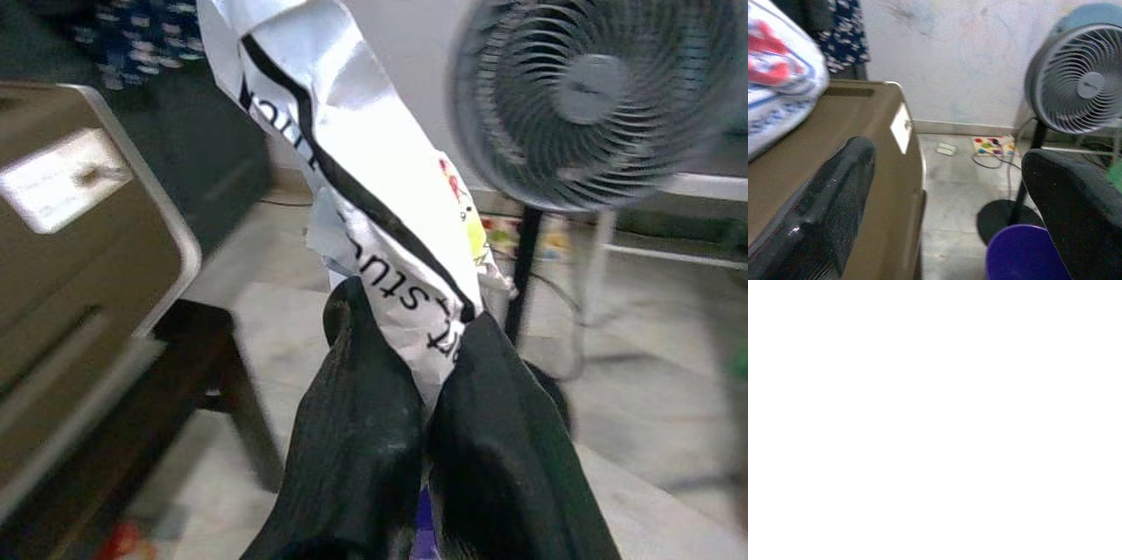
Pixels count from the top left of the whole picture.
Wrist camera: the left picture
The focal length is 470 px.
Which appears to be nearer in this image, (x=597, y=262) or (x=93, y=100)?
(x=93, y=100)

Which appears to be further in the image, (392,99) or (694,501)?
(694,501)

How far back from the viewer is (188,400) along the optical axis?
20.37 inches

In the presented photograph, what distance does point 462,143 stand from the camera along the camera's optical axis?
1.588 feet

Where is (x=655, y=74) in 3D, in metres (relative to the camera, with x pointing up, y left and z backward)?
(0.177, -0.246, -0.415)

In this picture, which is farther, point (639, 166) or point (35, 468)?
point (639, 166)

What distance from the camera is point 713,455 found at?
848 millimetres

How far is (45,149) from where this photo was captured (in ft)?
1.202

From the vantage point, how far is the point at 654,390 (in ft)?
3.080

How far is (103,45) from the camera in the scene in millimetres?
865

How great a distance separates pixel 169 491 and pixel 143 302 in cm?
56.8

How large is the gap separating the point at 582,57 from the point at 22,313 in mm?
492

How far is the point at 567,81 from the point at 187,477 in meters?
0.867

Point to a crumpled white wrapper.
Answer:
(362, 176)

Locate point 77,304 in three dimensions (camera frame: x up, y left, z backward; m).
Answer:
(-0.021, 0.236, -0.380)

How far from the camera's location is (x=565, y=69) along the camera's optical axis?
42.6cm

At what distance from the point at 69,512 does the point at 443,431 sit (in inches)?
18.64

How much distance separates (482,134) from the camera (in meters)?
0.477
